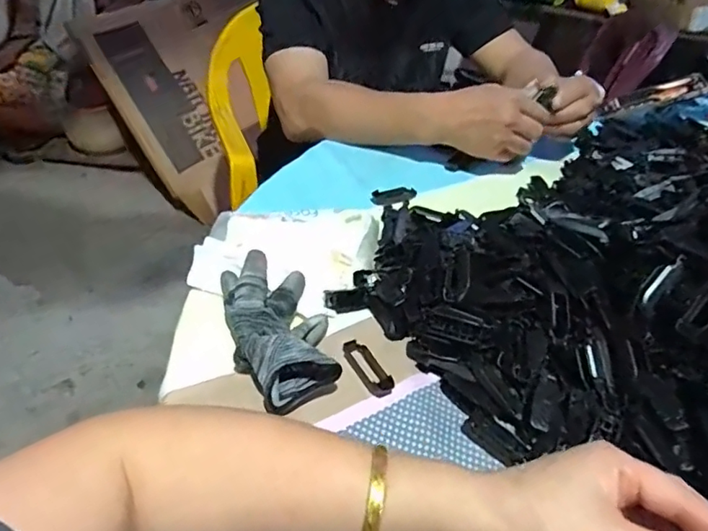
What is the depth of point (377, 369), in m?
0.416
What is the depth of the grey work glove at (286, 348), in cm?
41.7
